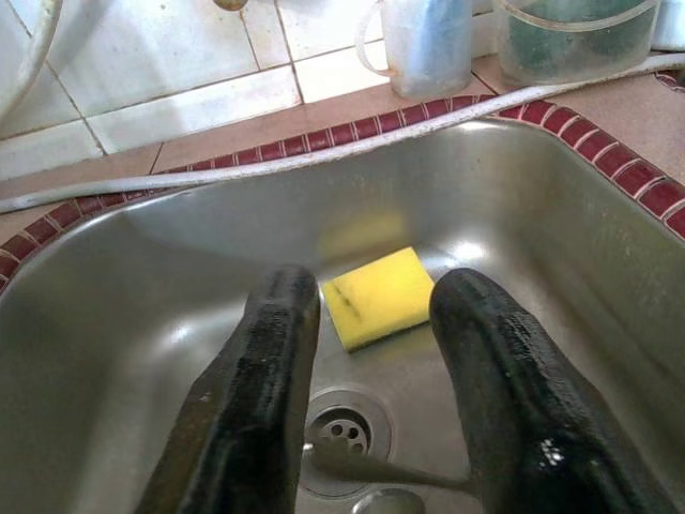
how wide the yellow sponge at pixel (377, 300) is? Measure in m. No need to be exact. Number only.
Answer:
0.09
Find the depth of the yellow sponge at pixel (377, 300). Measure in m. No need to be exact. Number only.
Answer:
0.38
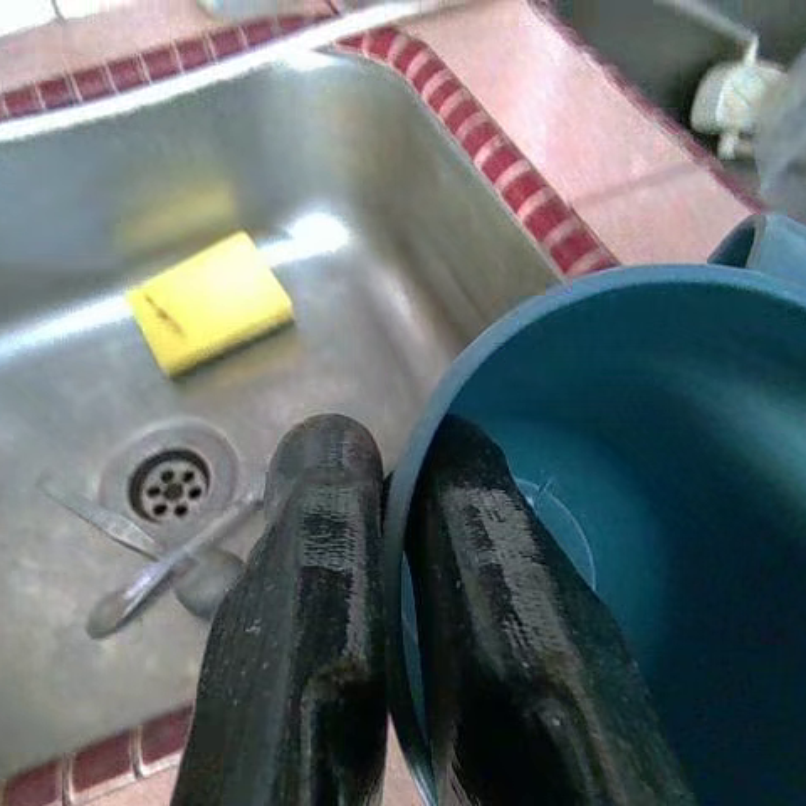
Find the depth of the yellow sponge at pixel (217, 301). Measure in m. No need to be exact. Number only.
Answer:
0.45
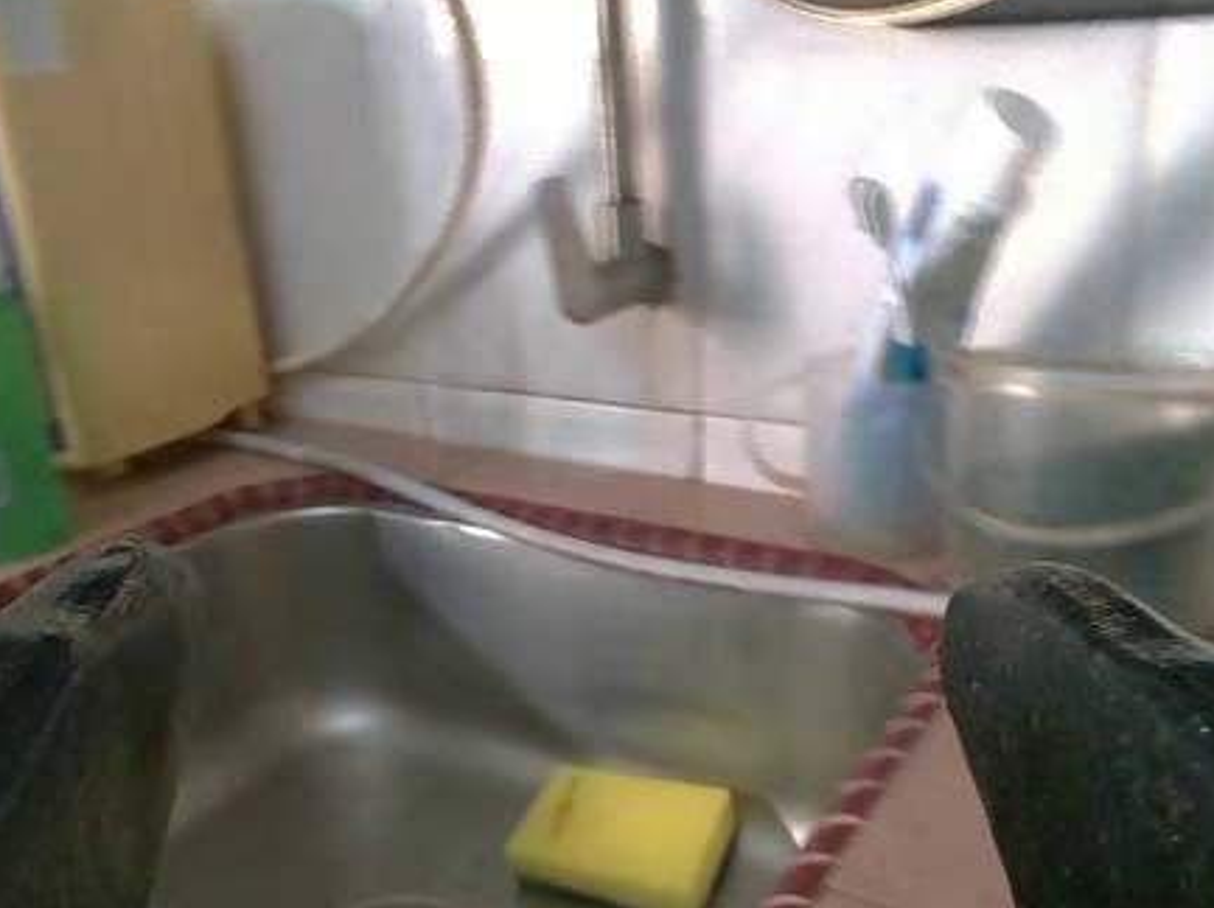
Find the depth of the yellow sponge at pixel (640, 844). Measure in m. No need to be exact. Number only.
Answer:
0.53
